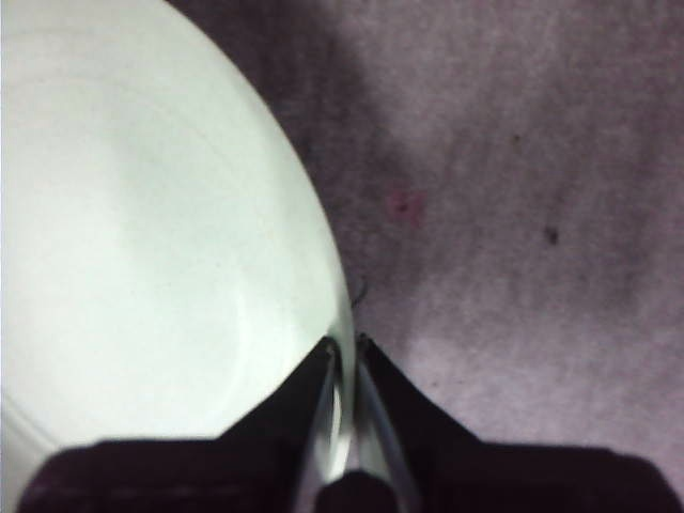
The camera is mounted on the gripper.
Please give distance of the green plate at pixel (140, 214) from the point at (345, 247).
65 millimetres.
Please give distance of the point at (40, 284) from the point at (609, 111).
184 millimetres.
Please give distance of the point at (460, 296) from the point at (630, 407).
52 millimetres.
Please give distance of the point at (96, 467) from the point at (460, 200).
99 millimetres.
From the camera, how far is the green plate at pixel (140, 214)?
150 millimetres.
What's the z-distance of the point at (96, 467) from the camera?
53 millimetres.
the point at (630, 407) further than 200 millimetres from cam
Reply YES or NO.
NO.
